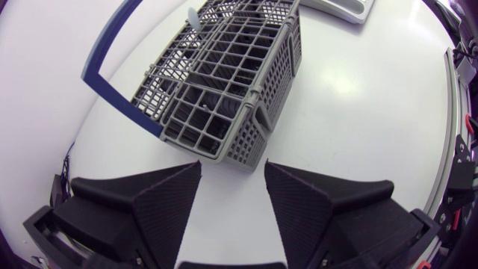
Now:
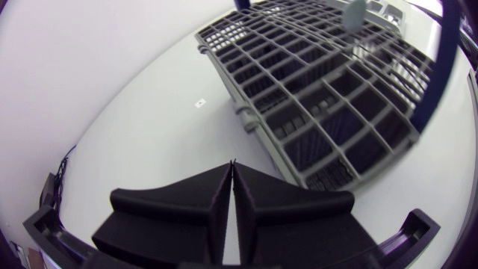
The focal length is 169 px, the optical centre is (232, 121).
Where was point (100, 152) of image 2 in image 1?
[99, 143]
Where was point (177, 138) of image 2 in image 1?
hidden
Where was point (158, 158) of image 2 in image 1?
[149, 139]
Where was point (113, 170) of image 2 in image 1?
[114, 157]
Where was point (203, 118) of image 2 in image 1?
hidden
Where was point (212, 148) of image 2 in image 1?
hidden
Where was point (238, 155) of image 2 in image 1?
hidden
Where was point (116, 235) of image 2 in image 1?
on the gripper
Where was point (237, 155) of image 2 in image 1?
hidden
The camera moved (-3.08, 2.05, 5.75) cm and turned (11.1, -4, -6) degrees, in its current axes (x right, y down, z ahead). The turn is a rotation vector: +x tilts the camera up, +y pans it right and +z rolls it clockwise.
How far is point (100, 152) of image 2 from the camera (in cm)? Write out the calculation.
Same point in image 1: (99, 143)
Lens distortion: too large to triangulate
Estimated depth ≈ 34.1 cm
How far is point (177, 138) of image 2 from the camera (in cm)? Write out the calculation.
Same point in image 1: hidden, so can't triangulate
Estimated depth ≈ 26.4 cm
